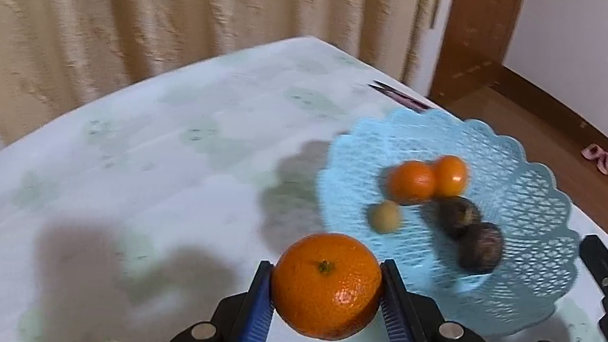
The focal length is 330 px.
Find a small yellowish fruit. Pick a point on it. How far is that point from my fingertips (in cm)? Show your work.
Where the fingertips would meet: at (326, 270), depth ≈ 13.1 cm
Small yellowish fruit: at (386, 215), depth ≈ 25.0 cm
Forward = object depth − fingertip depth = 25.0 − 13.1 = 11.9 cm
Right of the fingertips ≈ 4.6 cm
Down from the fingertips ≈ -1.1 cm
Distance = √(forward² + right² + down²) = √(11.9² + 4.6² + (-1.1)²) = 12.8 cm
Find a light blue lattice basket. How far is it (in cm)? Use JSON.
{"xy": [532, 208], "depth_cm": 25.6}
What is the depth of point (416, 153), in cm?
30.4
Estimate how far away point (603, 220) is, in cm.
136.1
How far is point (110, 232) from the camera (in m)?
0.239
